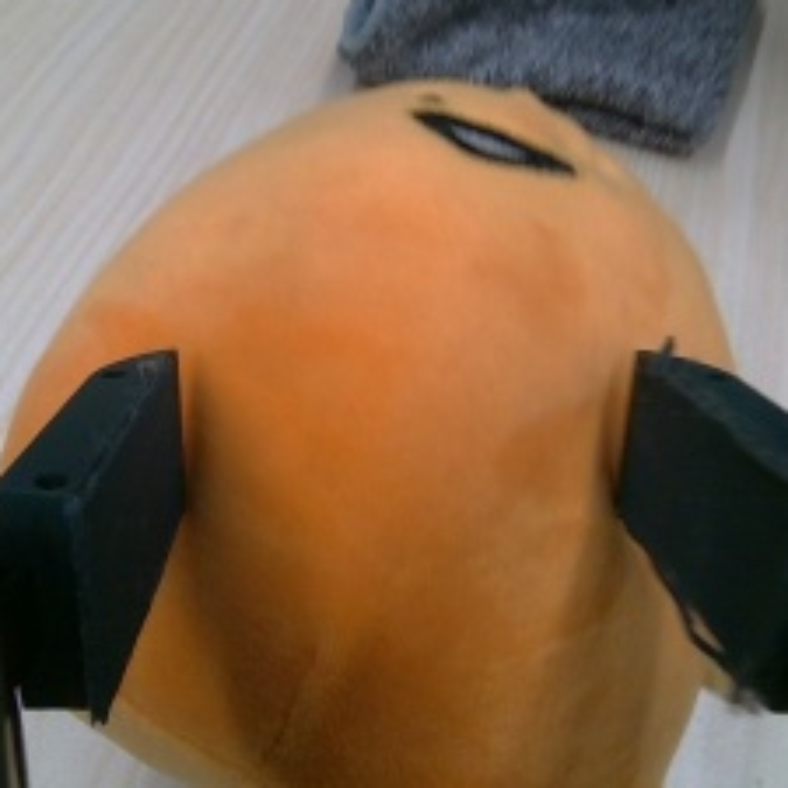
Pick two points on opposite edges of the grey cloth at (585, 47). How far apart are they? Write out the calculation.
Actual span ≈ 13.9 cm
Edges: (341, 39), (740, 53)
Apparent span = √((740 − 341)² + (53 − 39)²) = 399 px
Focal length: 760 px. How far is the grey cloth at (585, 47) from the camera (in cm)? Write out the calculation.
Distance from the camera = focal length × actual span / apparent span = 760 × 13.9 / 399 = 26.5 cm
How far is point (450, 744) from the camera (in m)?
0.09
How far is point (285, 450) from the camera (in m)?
0.09
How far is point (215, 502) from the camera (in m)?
0.10
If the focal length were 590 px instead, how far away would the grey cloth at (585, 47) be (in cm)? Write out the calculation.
Distance from the camera = focal length × actual span / apparent span = 590 × 13.9 / 399 = 20.6 cm
